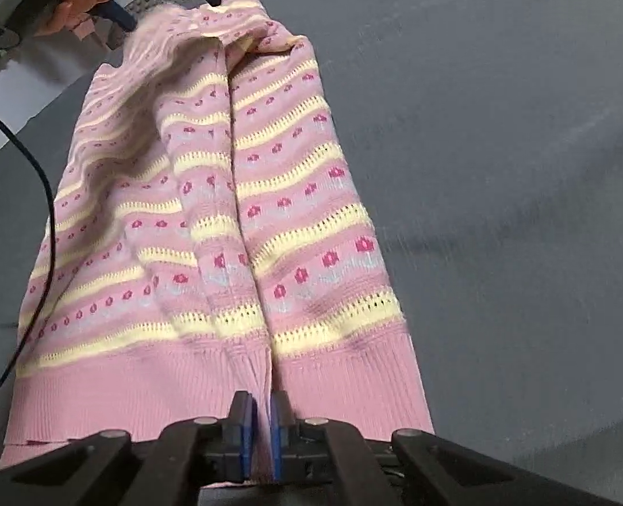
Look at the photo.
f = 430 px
Depth-wise, which is further back, the spot at pixel (x=70, y=367) or the spot at pixel (x=537, y=131)?
=> the spot at pixel (x=70, y=367)
Tell me if the spot at pixel (x=516, y=437) is nearer to the camera than 200 millimeters.
=> yes
Looking at this photo, is the spot at pixel (x=274, y=328) or the spot at pixel (x=337, y=110) farther from where the picture was taken?
=> the spot at pixel (x=337, y=110)
